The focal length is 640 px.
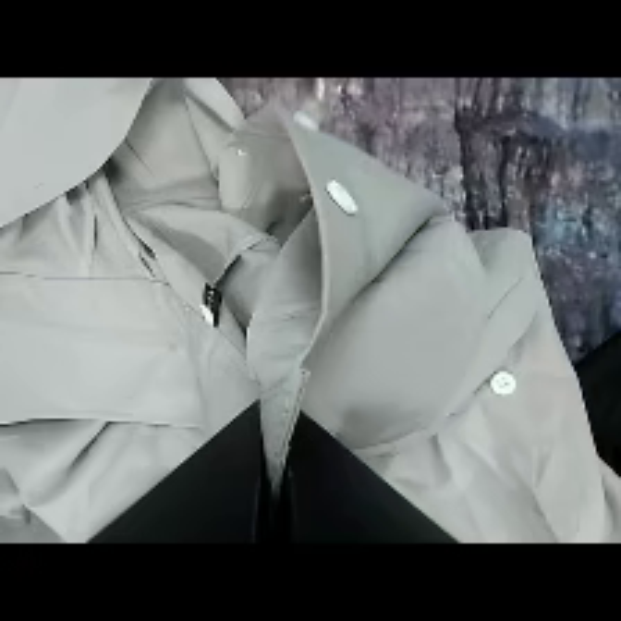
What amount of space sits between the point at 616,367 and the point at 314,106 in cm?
22.4

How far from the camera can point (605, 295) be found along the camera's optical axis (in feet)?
1.134

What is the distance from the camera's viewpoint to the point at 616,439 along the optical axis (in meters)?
0.355

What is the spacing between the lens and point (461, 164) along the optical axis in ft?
1.176

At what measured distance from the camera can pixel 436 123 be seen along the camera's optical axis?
0.359 m

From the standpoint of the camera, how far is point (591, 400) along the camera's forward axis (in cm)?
35.4

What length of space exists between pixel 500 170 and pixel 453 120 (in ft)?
0.126

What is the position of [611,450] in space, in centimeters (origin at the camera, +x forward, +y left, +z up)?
(35.6, -19.1, -5.9)

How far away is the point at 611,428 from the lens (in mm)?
355

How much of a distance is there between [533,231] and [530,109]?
6.5 centimetres

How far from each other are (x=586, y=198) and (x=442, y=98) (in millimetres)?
96

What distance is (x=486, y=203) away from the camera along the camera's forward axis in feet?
1.170

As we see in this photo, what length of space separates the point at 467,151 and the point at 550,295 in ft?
0.305

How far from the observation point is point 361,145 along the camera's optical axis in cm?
36.9

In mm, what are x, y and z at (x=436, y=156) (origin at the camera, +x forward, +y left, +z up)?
(361, -95, 107)

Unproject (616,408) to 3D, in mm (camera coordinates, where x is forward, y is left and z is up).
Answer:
(352, -192, -35)

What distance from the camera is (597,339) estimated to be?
349 mm

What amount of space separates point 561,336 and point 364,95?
0.176 m
